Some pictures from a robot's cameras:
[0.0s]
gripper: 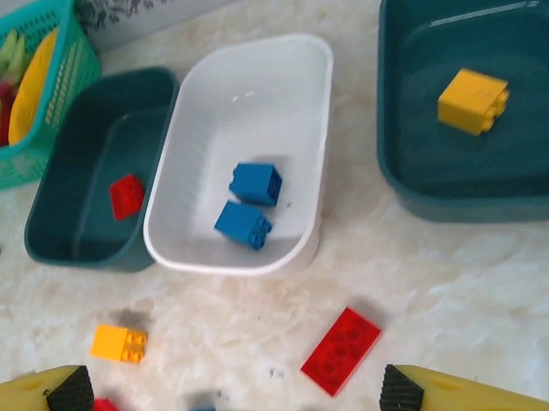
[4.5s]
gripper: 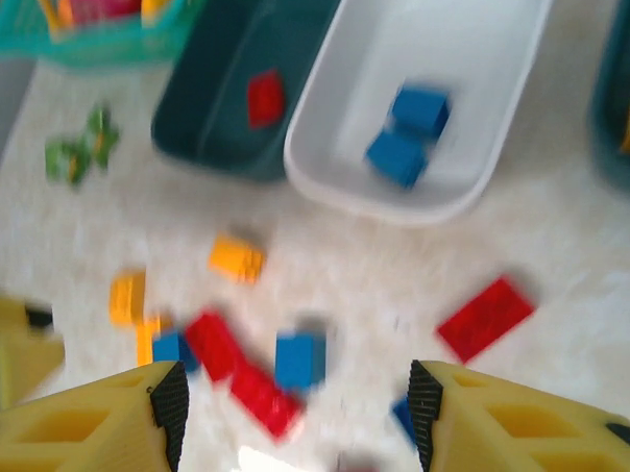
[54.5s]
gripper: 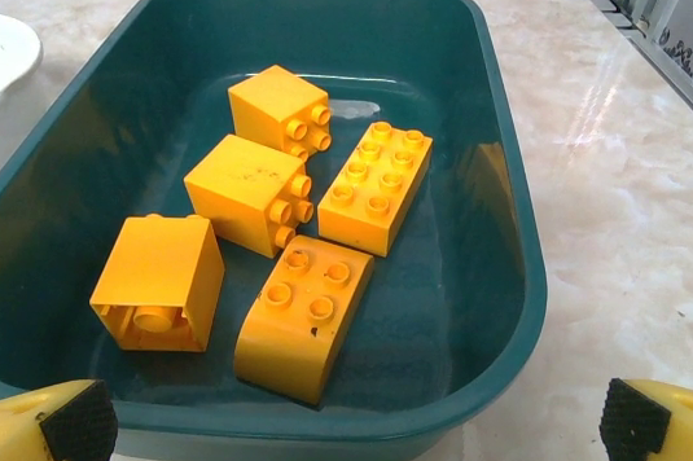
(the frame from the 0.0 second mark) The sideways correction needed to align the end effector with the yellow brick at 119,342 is 11.1 centimeters left.
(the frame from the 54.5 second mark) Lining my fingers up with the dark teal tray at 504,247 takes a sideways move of 4.5 centimeters right.
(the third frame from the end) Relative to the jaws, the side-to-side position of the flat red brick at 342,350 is 8.3 centimeters right.
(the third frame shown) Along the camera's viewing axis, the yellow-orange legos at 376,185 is 22.2 centimeters out.
